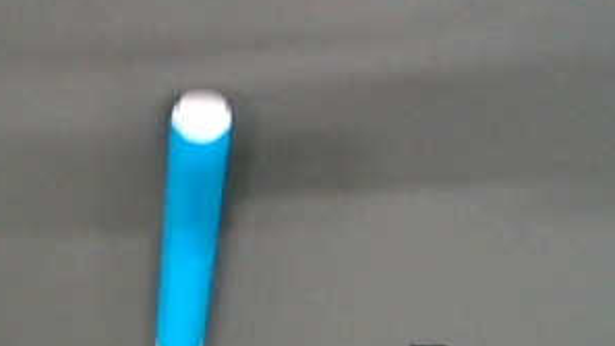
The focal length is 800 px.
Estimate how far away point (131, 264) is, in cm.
25.3
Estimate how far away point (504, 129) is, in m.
0.214
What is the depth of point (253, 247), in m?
0.246
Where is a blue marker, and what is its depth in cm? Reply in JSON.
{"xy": [201, 119], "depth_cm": 21.2}
